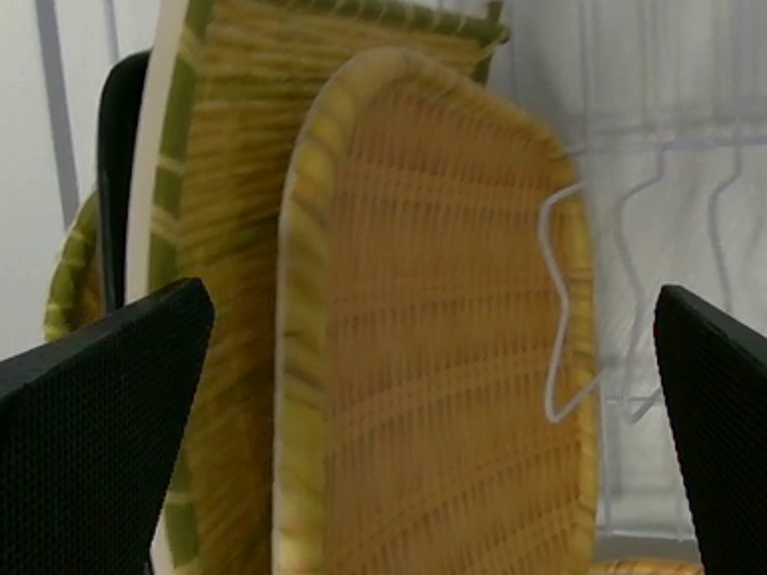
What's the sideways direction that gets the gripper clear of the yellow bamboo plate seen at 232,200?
right
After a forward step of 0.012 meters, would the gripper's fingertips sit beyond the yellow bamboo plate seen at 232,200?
nope
